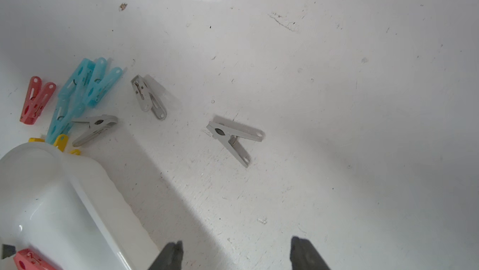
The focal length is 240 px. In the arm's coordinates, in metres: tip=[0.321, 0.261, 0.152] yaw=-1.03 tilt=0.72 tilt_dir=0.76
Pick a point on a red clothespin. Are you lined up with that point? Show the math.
Red clothespin: pixel (36, 98)
Where the gripper would land if lowered vertically: (247, 203)
Error right in the image ~ -0.252 m
Error up in the image ~ 0.106 m
Image right, in the arm's axes = (cos(yaw), sin(yaw)) = (cos(-1.03), sin(-1.03)) = (0.515, -0.857)
Image up, in the arm's axes = (-sin(yaw), cos(yaw)) = (0.857, 0.515)
Move = error right * image right + error up * image up = -0.252 * (0.515, -0.857) + 0.106 * (0.857, 0.515) = (-0.039, 0.271) m
New position = tip + move = (0.321, 0.261) + (-0.039, 0.271) = (0.282, 0.532) m
Distance to move = sqrt((-0.039)**2 + 0.271**2) = 0.274 m
Lined up (within 0.02 m)? 0.274 >= 0.02, so no
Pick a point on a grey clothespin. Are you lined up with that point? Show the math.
Grey clothespin: pixel (100, 123)
Where the gripper would land if lowered vertically: (247, 203)
Error right in the image ~ -0.160 m
Error up in the image ~ 0.075 m
Image right, in the arm's axes = (cos(yaw), sin(yaw)) = (cos(-1.03), sin(-1.03)) = (0.515, -0.857)
Image up, in the arm's axes = (-sin(yaw), cos(yaw)) = (0.857, 0.515)
Move = error right * image right + error up * image up = -0.160 * (0.515, -0.857) + 0.075 * (0.857, 0.515) = (-0.018, 0.176) m
New position = tip + move = (0.321, 0.261) + (-0.018, 0.176) = (0.303, 0.437) m
Distance to move = sqrt((-0.018)**2 + 0.176**2) = 0.177 m
Lined up (within 0.02 m)? 0.177 >= 0.02, so no
